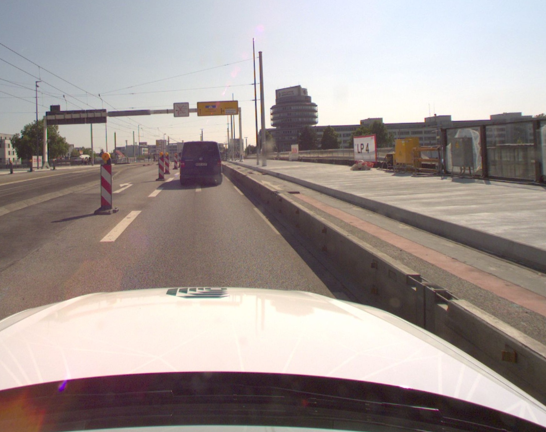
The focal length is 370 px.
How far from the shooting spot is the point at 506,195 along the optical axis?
10.2m

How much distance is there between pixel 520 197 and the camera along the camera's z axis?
9.88 metres

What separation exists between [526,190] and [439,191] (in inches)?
73.6

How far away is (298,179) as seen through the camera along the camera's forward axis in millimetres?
17451

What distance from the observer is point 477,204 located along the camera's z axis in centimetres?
916

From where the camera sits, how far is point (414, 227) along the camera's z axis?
8262 mm

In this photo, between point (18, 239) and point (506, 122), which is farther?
point (506, 122)

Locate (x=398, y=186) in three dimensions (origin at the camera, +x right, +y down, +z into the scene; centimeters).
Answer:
(377, -99, 1280)

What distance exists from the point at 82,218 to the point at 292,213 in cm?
477

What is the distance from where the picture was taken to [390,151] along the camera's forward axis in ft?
73.1

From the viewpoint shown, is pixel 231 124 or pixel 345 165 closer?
pixel 345 165

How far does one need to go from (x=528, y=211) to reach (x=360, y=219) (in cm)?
288

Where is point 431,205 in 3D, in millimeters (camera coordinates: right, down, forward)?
(3345, -311, 9219)

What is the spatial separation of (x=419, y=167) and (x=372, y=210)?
8.99 metres

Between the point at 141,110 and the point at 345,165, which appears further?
the point at 141,110

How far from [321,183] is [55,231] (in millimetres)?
10316

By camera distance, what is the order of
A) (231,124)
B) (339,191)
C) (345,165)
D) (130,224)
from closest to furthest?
(130,224)
(339,191)
(345,165)
(231,124)

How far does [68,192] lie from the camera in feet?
40.3

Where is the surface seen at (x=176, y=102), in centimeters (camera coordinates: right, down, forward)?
(-1356, -1555, 4940)

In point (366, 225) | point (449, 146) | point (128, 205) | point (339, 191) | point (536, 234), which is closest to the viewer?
point (536, 234)

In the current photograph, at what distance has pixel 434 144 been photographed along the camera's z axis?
16.9 m

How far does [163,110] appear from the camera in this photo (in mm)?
49325

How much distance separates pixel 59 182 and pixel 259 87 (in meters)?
19.8
